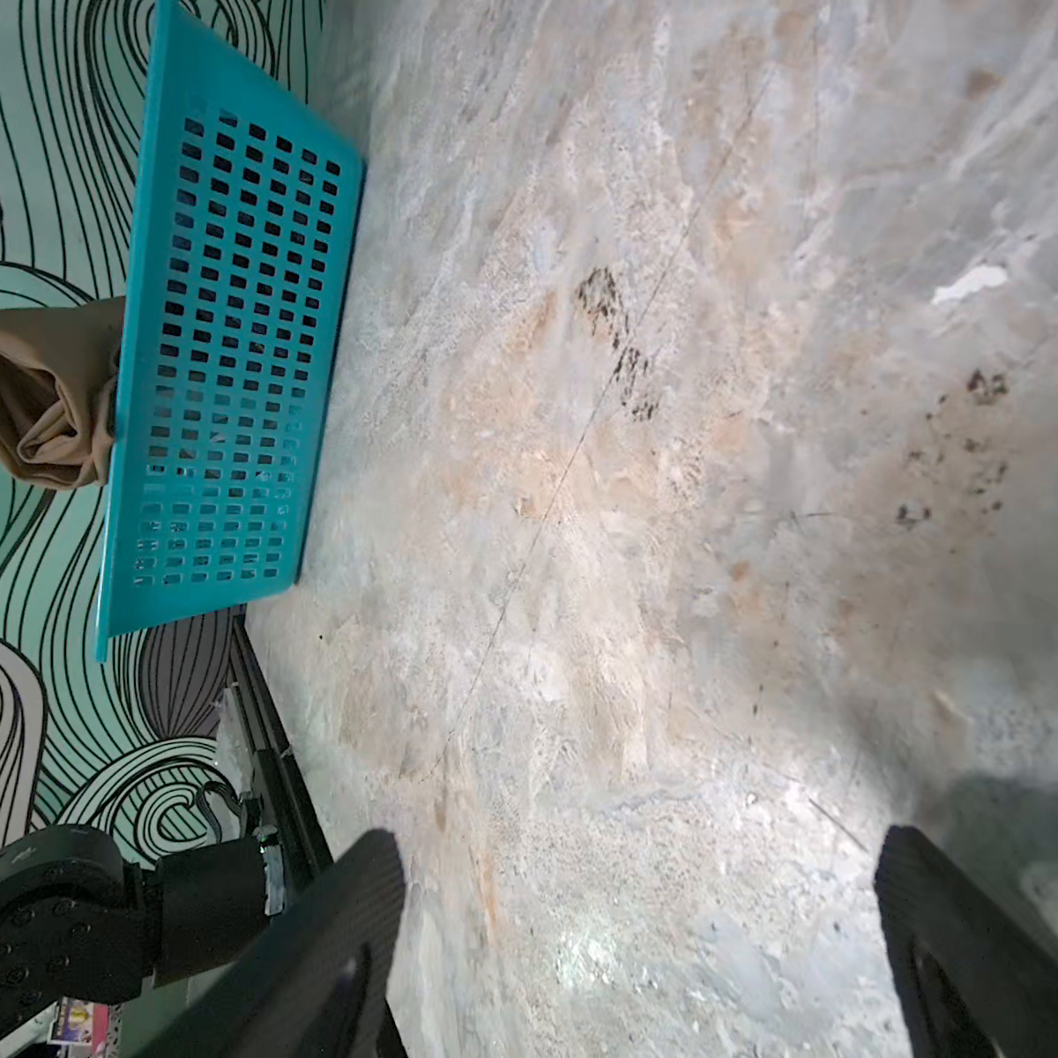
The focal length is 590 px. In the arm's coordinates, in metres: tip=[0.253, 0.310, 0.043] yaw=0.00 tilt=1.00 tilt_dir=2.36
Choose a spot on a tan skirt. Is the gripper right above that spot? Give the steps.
Tan skirt: at (27, 393)
Going straight down, the gripper lands at: (763, 816)
Offset right in the picture ≈ -0.366 m
Offset up in the picture ≈ 0.150 m
Picture right, in the arm's axes = (cos(yaw), sin(yaw)) = (cos(0.00), sin(0.00)) = (1.000, 0.000)
Picture up, in the arm's axes = (-sin(yaw), cos(yaw)) = (0.000, 1.000)
Move = offset right * picture right + offset up * picture up = -0.366 * (1.000, 0.000) + 0.150 * (0.000, 1.000) = (-0.366, 0.150) m
Goal = tip + move = (0.253, 0.310) + (-0.366, 0.150) = (-0.113, 0.460) m
Length of the move = sqrt((-0.366)^2 + 0.150^2) = 0.396 m
Lined up (within 0.02 m)? 0.396 >= 0.02, so no
